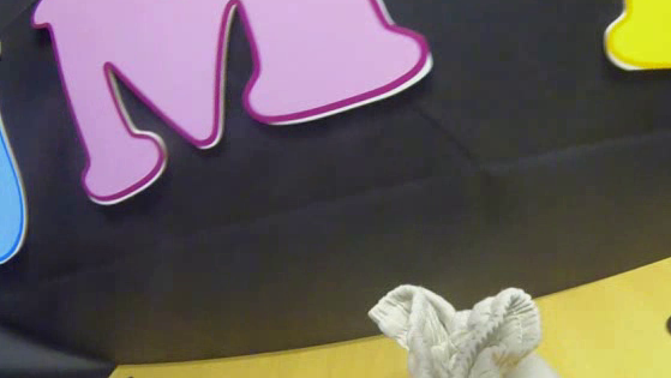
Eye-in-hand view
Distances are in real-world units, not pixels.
The distance of pixel <424, 274> from pixel <461, 133> is about 19.0cm.
From the look of it, pixel <579, 145> is 31.3cm from the camera.
Pixel <461, 133> is at a depth of 32.4cm.
